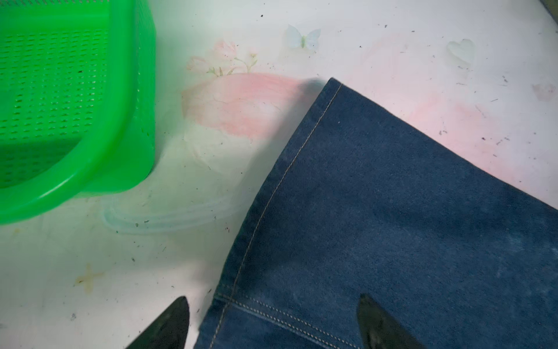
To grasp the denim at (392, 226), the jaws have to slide right.
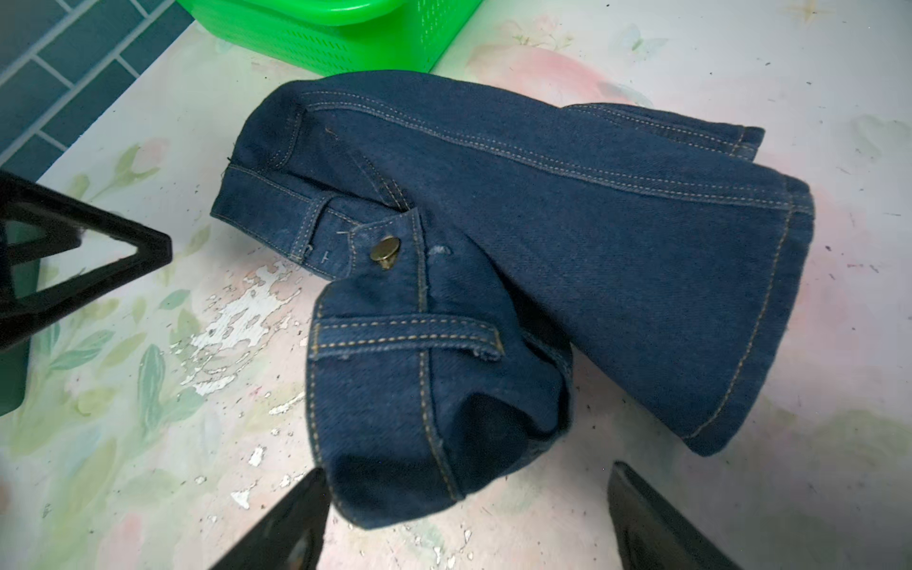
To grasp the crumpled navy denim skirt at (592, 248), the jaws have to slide right.
